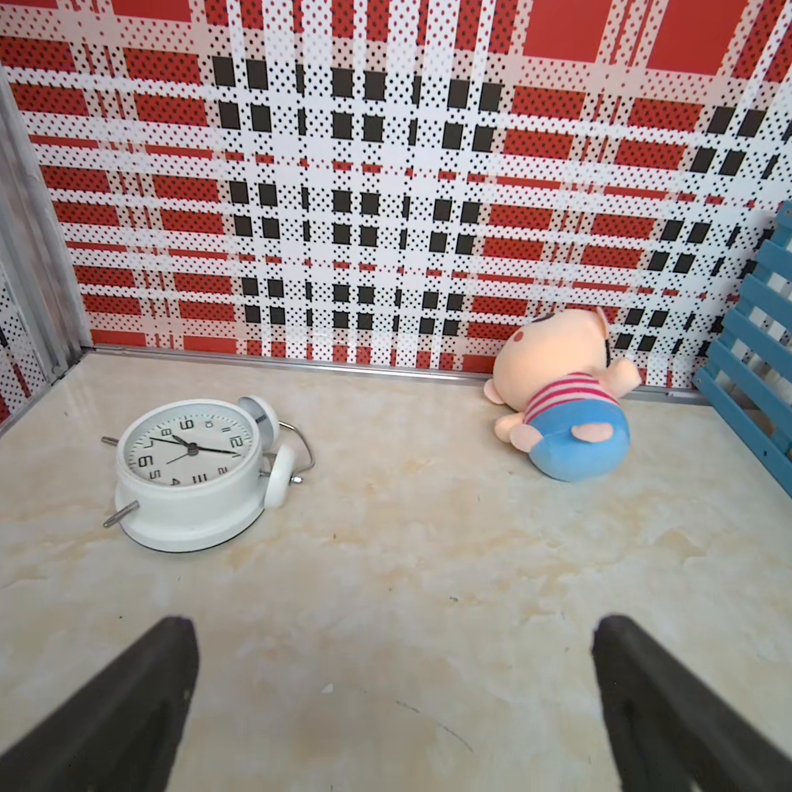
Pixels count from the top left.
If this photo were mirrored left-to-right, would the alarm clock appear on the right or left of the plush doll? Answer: Right
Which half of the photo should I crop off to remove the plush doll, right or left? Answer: Right
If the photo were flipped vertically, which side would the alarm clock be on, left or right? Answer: Left
